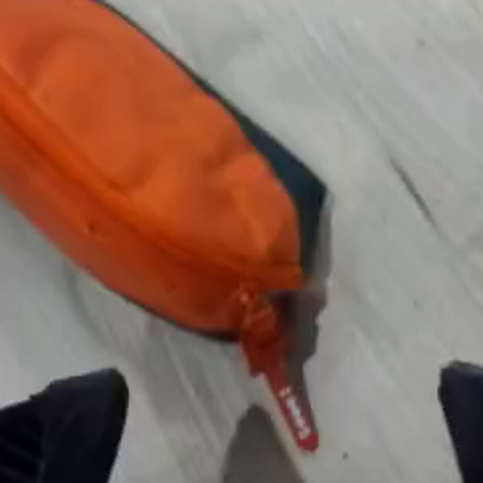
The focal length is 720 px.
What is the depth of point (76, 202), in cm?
21.8
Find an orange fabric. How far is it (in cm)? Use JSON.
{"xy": [115, 153], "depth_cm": 22.0}
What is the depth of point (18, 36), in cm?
23.2
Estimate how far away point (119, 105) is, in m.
0.230
